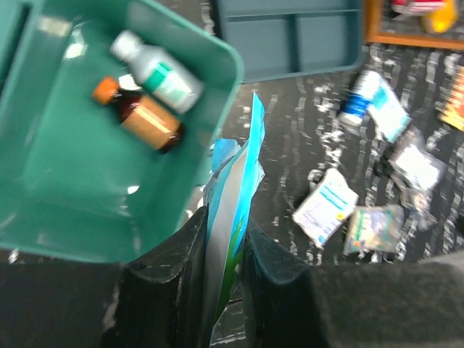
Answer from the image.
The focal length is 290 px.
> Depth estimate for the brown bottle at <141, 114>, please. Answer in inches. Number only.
12
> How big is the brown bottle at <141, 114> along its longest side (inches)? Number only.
4
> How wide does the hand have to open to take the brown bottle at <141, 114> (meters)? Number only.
0.04
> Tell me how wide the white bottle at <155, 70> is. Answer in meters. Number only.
0.04
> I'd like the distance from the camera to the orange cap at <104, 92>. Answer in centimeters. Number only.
29
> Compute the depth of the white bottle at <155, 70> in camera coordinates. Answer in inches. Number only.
12
